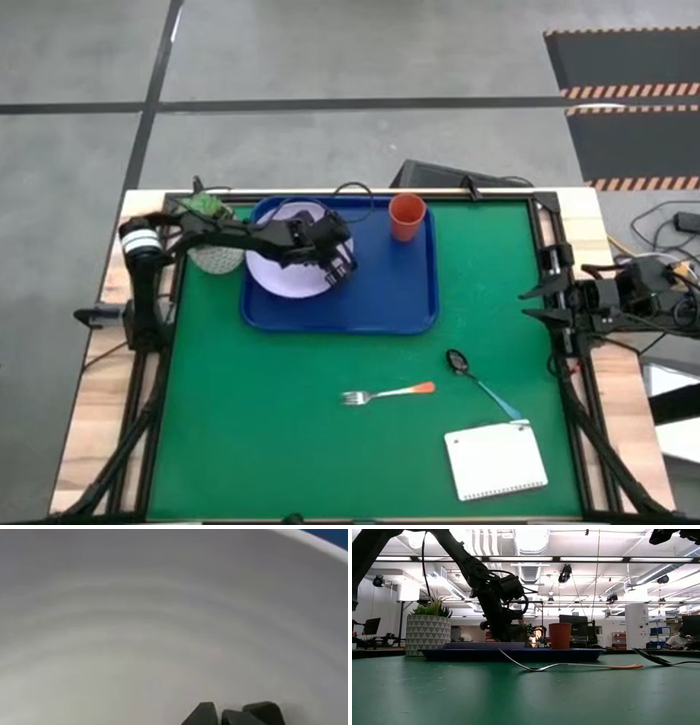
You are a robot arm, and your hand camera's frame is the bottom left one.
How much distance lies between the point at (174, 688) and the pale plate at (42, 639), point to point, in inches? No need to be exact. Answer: 2 inches
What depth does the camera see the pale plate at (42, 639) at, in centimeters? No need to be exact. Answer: 13 centimeters
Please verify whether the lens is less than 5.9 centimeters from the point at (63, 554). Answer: No
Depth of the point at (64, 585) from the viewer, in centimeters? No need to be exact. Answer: 12 centimeters
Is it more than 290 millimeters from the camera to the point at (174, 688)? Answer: No
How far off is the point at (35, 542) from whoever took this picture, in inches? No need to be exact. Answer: 4 inches
